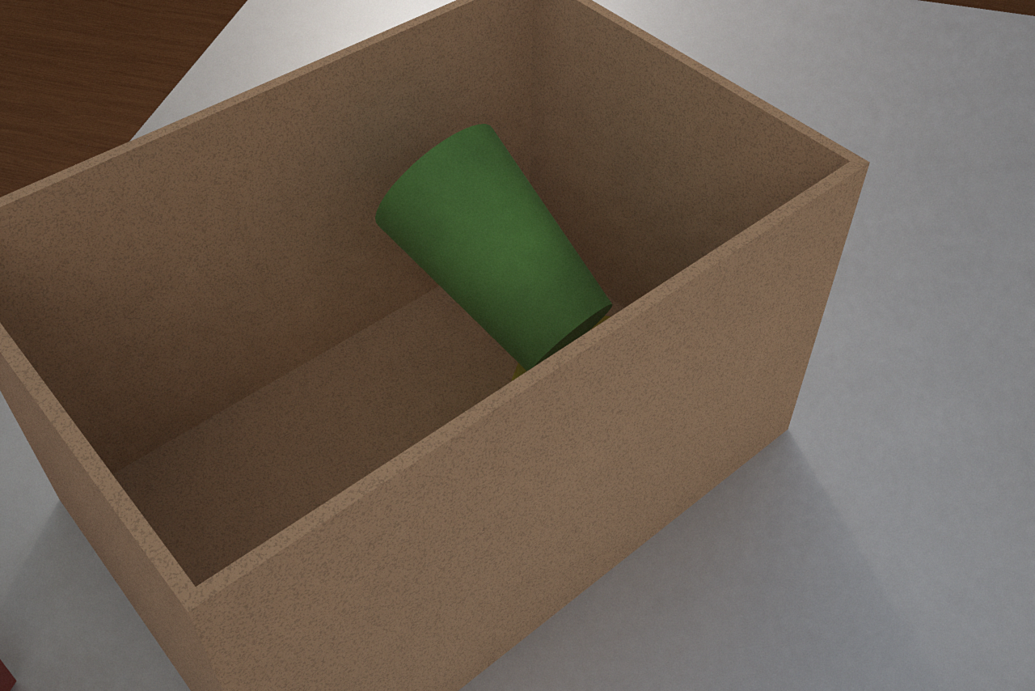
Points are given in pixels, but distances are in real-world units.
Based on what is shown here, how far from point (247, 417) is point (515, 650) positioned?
0.19 metres

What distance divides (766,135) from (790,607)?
208 mm

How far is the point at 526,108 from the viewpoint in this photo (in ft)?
1.89

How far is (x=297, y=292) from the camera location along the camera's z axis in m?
0.54

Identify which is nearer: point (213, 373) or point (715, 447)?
point (715, 447)

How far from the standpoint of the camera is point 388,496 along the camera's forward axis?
1.074 ft

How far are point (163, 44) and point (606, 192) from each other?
1.78 m

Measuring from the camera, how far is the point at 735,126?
46.5cm

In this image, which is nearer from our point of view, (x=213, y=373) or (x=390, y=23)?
(x=213, y=373)

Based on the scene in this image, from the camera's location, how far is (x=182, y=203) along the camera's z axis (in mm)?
460

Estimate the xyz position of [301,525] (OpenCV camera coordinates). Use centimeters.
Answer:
(-6.2, 5.2, 31.1)

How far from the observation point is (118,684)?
1.499ft

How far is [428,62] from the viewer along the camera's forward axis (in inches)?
20.02

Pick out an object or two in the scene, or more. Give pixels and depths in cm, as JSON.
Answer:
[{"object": "cup", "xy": [493, 245], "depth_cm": 46.2}]

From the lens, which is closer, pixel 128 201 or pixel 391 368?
pixel 128 201

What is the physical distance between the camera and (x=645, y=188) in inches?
21.06

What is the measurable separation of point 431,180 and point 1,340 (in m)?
0.18

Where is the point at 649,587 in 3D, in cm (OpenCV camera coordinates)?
(6.0, 10.9, 48.9)
